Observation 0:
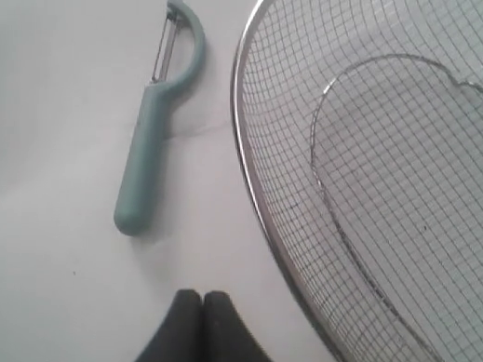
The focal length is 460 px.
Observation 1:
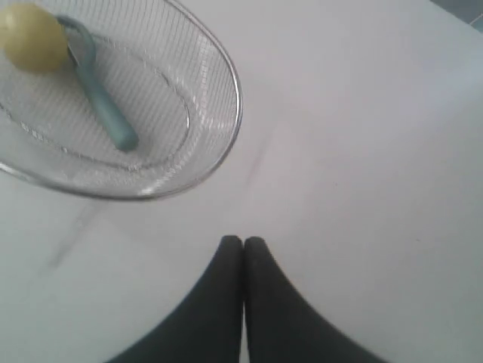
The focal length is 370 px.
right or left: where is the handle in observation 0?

Left

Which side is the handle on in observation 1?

Left

